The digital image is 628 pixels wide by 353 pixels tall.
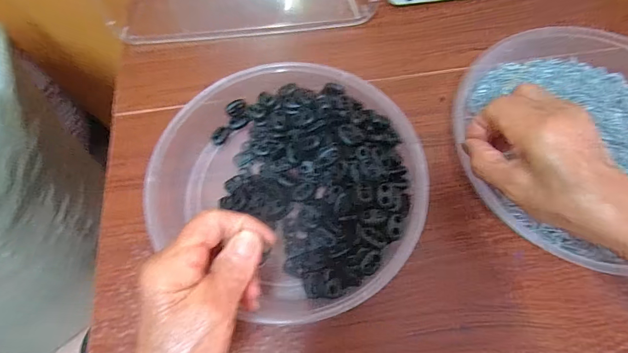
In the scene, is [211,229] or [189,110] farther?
[189,110]

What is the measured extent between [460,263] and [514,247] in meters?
0.050

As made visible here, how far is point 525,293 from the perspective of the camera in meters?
0.288

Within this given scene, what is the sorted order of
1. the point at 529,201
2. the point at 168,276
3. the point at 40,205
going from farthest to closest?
1. the point at 40,205
2. the point at 529,201
3. the point at 168,276

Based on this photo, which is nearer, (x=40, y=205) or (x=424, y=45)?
(x=424, y=45)

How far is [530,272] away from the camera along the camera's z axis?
0.959 feet

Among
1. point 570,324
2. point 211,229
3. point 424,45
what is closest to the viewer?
point 211,229

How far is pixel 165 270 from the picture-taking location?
0.183 metres

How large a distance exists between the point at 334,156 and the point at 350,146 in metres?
0.016

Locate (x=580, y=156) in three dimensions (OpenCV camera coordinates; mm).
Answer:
(162, -12, 212)

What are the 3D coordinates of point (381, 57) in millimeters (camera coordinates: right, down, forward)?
(77, -136, 397)

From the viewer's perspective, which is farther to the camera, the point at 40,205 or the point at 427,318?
the point at 40,205

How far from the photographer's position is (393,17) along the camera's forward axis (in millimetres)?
413

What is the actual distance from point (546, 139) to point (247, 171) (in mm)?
238

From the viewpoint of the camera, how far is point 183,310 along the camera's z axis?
181mm

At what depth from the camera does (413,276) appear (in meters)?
0.297

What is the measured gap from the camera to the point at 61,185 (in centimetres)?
50.7

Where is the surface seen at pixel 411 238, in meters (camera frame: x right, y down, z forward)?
(0.075, 0.047, 0.267)

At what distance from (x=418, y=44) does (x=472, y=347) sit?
1.017ft

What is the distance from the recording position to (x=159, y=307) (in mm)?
179

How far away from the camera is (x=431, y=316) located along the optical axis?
11.10 inches

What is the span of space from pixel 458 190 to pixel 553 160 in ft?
0.349

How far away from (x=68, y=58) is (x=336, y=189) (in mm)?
651
